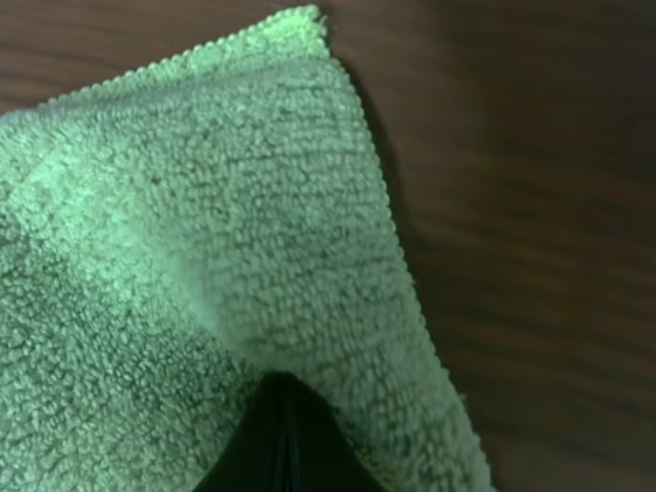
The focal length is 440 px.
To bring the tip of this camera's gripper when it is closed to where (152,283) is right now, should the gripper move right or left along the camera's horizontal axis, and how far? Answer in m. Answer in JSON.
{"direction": "left", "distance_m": 0.027}

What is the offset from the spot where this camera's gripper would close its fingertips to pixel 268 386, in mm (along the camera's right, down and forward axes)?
(-1, -8, -10)

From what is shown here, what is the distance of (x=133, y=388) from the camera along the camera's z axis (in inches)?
3.57

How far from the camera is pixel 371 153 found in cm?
9.7

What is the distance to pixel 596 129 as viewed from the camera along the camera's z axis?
10.2 cm

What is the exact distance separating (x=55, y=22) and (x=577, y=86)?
0.387 feet

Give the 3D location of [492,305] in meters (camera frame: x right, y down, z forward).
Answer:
(0.035, 0.013, 0.100)

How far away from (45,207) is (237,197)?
0.04 meters

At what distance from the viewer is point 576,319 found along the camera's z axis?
0.331 feet

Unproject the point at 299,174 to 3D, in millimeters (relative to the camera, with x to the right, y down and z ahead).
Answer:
(-6, -15, 94)

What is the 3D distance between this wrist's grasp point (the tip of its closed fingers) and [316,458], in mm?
34

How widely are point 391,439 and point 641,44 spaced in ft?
0.33

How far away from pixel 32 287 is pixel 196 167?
0.148ft

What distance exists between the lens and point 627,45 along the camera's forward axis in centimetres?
10.3

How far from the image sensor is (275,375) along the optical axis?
8.8 cm

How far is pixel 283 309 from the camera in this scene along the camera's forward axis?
9.0 cm

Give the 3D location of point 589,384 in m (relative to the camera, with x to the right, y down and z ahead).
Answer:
(0.056, 0.030, 0.101)

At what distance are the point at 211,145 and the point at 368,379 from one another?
0.190 ft

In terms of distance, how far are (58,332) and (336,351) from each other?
0.198 ft

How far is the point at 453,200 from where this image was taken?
0.327ft

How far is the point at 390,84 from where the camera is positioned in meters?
0.10
